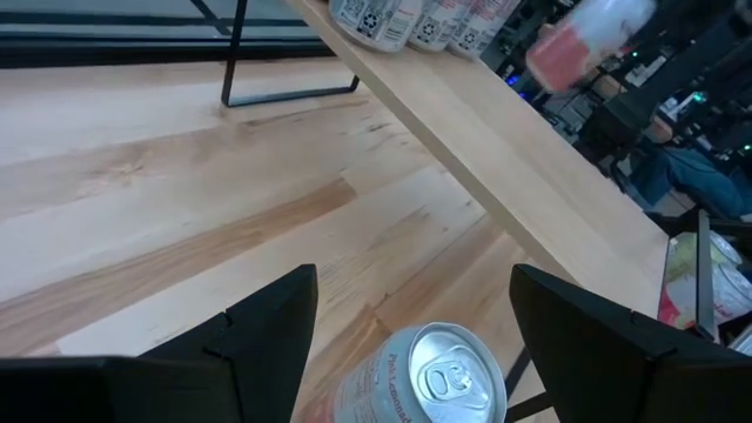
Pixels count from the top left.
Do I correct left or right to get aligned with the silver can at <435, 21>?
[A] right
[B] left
[A]
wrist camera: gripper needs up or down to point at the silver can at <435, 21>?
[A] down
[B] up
[B]
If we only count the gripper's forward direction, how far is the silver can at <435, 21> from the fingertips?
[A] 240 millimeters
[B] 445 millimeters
[A]
